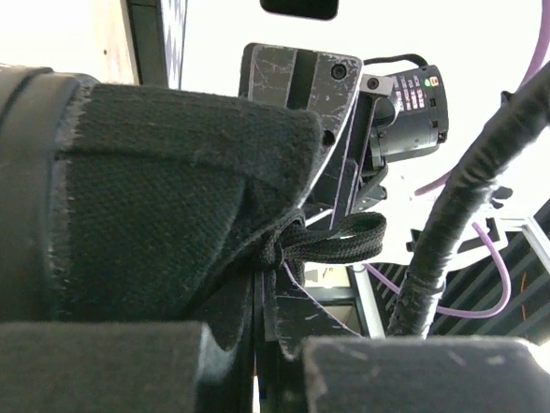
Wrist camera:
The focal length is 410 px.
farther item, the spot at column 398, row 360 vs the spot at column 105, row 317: the spot at column 105, row 317
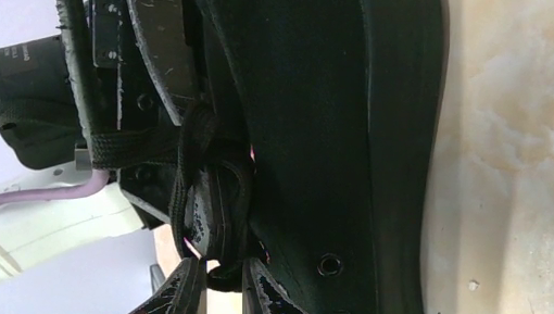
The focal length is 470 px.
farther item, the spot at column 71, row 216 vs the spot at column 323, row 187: the spot at column 71, row 216
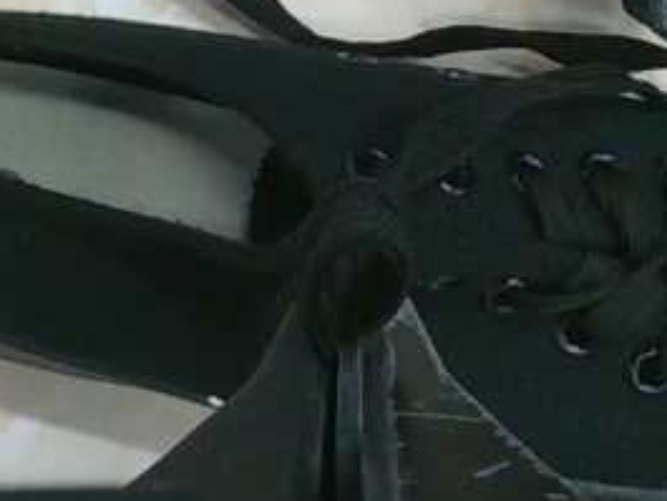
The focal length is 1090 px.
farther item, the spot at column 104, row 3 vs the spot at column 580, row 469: the spot at column 104, row 3
